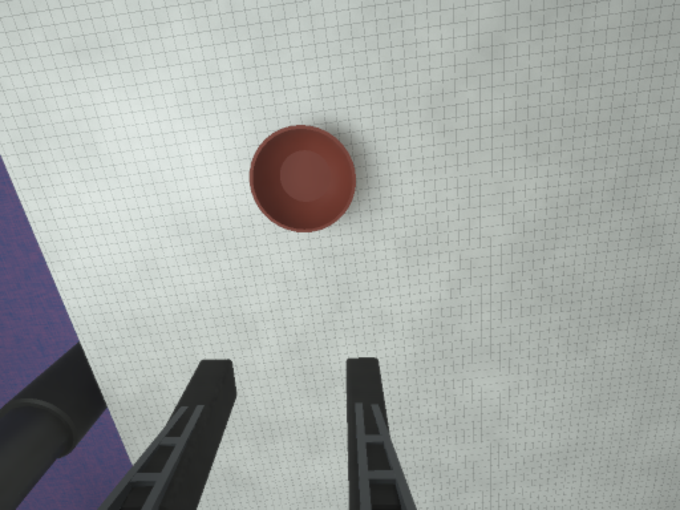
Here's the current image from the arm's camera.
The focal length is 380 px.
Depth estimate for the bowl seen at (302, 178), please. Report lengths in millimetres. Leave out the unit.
348
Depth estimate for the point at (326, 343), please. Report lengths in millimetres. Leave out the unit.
412
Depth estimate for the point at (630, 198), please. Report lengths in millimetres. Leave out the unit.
359
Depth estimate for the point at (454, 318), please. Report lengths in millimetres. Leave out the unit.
402
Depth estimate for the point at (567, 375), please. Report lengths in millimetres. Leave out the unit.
428
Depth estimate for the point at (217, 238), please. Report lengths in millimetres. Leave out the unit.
371
